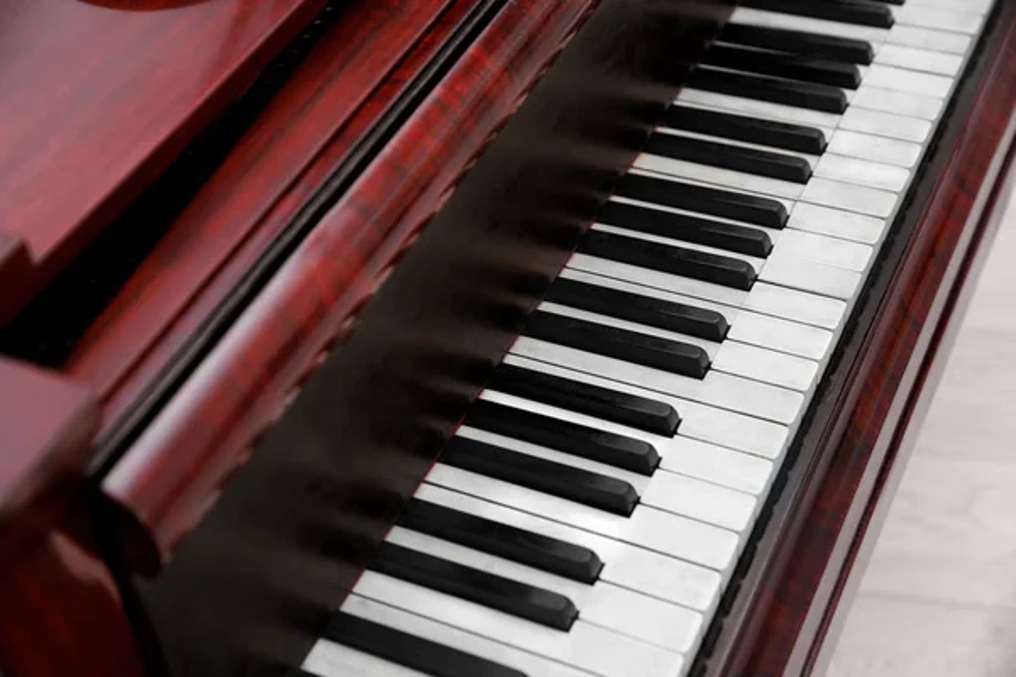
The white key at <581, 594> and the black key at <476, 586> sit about 4.5 cm from each other.
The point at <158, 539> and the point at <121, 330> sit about 8.4 cm from each other.
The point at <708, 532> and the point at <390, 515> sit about 14.0 cm from each other.
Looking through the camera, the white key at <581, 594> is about 91.7 cm away.
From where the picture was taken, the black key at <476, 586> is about 91.9 cm away.
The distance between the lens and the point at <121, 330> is 78.1 cm.
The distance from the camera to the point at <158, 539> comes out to 74.4 cm.
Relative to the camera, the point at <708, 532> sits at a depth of 93.6 cm.
